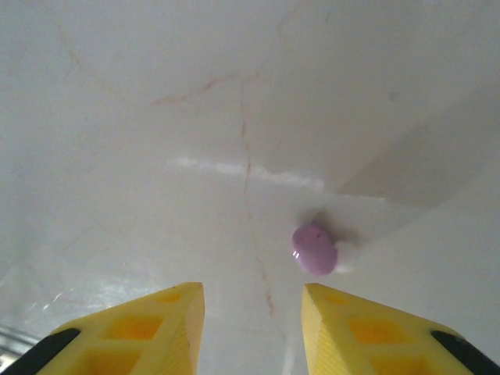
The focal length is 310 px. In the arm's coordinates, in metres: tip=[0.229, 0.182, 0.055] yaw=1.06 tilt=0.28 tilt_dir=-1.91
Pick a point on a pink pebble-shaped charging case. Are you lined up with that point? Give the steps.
Pink pebble-shaped charging case: pixel (315, 250)
Where the gripper would land: (279, 221)
Offset right in the image ≈ 0.016 m
Offset up in the image ≈ -0.008 m
Image right, in the arm's axes = (cos(yaw), sin(yaw)) = (cos(1.06), sin(1.06)) = (0.489, 0.872)
Image up, in the arm's axes = (-sin(yaw), cos(yaw)) = (-0.872, 0.489)
Move = offset right · image right + offset up · image up = 0.016 · (0.489, 0.872) + (-0.008) · (-0.872, 0.489) = (0.015, 0.010) m
New position = tip + move = (0.229, 0.182) + (0.015, 0.010) = (0.244, 0.192) m
Distance to move = √(0.015² + 0.010²) = 0.018 m
Lined up (within 0.02 m)? 0.018 < 0.02, so yes
